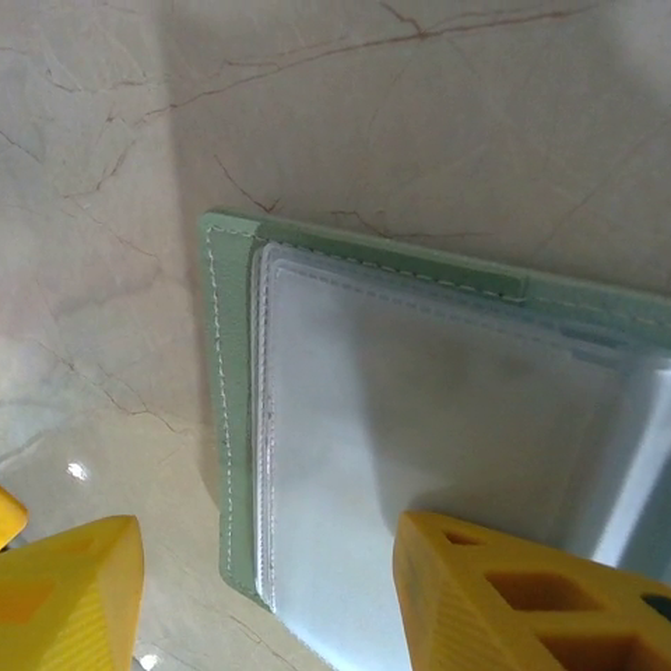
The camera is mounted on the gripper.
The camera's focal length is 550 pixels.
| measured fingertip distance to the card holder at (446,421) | 3.7 cm. |
